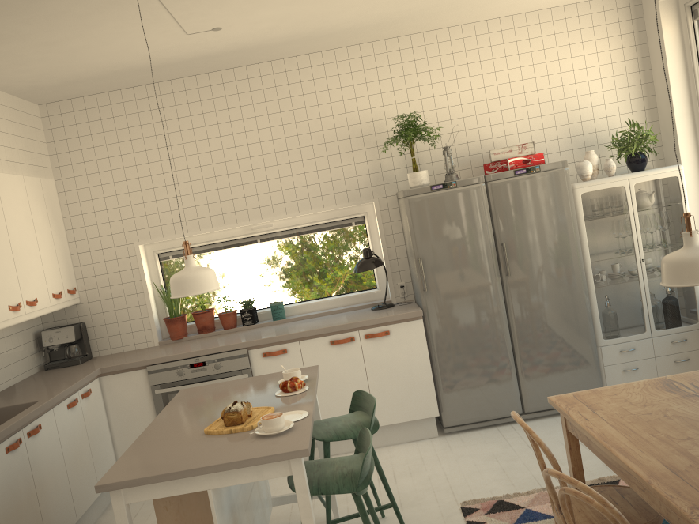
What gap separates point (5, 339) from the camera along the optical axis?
187 inches

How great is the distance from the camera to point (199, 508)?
2.70 m

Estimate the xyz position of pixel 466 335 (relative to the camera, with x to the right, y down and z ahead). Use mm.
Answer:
(816, 512, 4898)

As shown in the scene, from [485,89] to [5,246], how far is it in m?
3.52

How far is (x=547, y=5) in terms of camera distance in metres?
5.18

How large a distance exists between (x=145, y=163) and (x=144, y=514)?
8.30 ft

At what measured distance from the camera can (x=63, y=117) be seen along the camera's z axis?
5.26 m

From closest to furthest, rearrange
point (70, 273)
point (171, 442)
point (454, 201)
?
point (171, 442), point (454, 201), point (70, 273)

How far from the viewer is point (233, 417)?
2.91m

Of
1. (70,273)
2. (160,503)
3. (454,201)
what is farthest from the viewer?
(70,273)

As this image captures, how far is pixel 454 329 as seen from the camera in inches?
193

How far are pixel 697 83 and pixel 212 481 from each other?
4.35 metres

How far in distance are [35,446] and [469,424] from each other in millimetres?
2838

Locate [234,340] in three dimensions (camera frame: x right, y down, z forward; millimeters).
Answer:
(-820, 558, 4968)

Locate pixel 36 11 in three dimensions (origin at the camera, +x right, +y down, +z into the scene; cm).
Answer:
(-151, -121, 336)

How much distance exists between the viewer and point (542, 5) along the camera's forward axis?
5.18 m

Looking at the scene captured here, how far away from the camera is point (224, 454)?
2.62m

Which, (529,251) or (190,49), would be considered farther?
(529,251)

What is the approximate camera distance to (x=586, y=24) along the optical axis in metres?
5.29

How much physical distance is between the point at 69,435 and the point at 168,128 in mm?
2355

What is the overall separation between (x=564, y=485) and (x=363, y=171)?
10.8 feet

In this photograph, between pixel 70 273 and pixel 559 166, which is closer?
pixel 559 166
